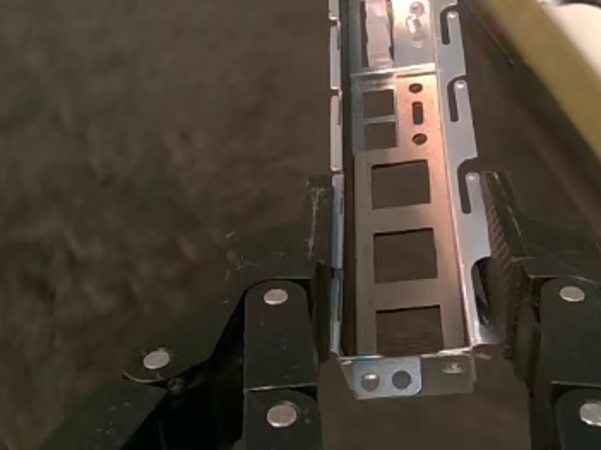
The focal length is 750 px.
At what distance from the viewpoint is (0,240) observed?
22.6cm

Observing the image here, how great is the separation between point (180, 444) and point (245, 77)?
20.3 centimetres

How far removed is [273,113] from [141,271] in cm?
8.6

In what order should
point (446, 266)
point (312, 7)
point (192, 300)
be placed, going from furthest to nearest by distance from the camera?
point (312, 7)
point (192, 300)
point (446, 266)

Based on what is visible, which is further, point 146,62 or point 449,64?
point 146,62

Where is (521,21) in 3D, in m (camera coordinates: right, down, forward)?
(0.114, -0.105, 0.372)

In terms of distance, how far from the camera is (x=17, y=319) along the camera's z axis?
217 mm

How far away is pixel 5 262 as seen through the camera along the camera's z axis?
0.732ft

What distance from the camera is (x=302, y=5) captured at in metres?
0.32

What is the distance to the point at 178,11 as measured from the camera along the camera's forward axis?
0.29 metres

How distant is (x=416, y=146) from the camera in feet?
0.57

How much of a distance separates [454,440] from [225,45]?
17.2cm

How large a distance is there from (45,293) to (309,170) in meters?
0.10

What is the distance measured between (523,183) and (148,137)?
0.16 metres

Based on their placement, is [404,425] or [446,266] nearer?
[446,266]

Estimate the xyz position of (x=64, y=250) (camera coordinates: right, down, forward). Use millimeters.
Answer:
(-71, 8, 232)

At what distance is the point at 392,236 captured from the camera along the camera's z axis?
0.531 ft

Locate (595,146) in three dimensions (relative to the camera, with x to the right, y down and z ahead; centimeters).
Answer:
(14.2, -3.8, 34.6)

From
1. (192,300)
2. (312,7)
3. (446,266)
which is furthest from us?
(312,7)

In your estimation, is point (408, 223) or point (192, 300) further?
point (192, 300)

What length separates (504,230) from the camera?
5.48 inches

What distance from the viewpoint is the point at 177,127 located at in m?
0.27

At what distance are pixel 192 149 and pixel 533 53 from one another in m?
0.19
